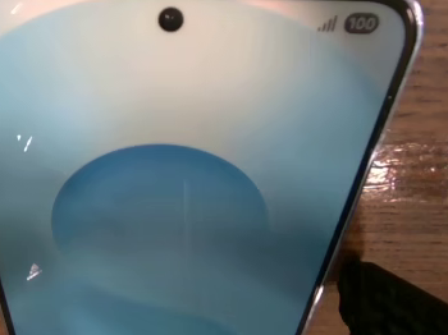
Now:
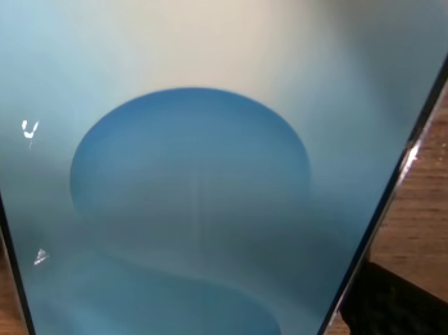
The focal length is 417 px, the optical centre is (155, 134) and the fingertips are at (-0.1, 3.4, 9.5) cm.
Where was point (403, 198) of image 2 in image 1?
[360, 232]
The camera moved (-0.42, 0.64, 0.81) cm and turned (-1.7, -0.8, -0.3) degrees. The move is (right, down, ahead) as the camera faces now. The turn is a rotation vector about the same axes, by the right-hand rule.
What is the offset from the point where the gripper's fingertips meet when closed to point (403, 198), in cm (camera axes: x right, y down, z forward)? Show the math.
Same point in image 1: (360, 232)
Lens distortion: small
Corrected for the turn = (360, 232) rotated by (1.7, 0.8, 0.3) degrees = (365, 221)
Disparity in x = 365 - 403 = -38 px
Pixels from centre = 365 - 155 = 210 px
Depth = (focal length * move right - pixels from centre * move ahead) / disparity = (417 * (-0.42) - 210 * 0.81) / (-38) = (-175.14 - 170.1) / (-38) = -345.24 / (-38) = 9.1 cm
Right of the camera = (x - centre x) * depth / focal length = (403 - 155) * 9.1 / 417 = 5.4 cm
Down from the camera = (y - centre y) * depth / focal length = (198 - 134) * 9.1 / 417 = 1.4 cm
Offset = (right, down, depth) - fingertips = (5.4, 1.4, 9.1) - (-0.1, 3.4, 9.5) = (5.5, -2.0, -0.4) cm
Between the fingers? no
